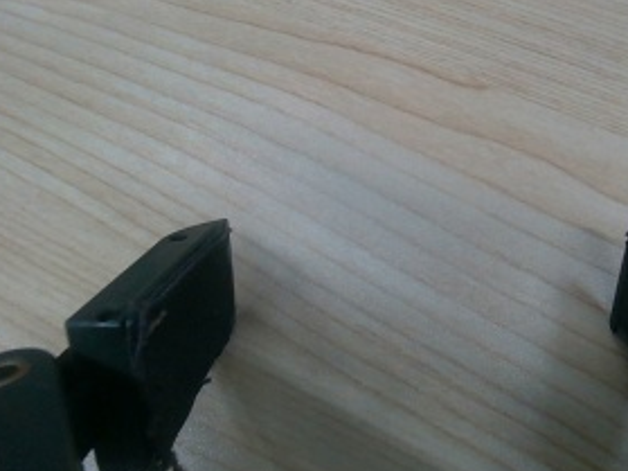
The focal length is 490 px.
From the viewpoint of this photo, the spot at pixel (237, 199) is 0.13 m away.
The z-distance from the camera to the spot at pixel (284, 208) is 0.12 m.
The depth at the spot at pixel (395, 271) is 0.11 m.
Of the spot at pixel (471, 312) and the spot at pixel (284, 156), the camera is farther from the spot at pixel (284, 156).
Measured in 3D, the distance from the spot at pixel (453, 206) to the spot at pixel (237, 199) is 0.05 m.
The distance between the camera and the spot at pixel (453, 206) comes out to 0.12 m.
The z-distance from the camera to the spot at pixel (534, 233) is 0.11 m.
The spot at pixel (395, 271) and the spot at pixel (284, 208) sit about 0.03 m from each other.
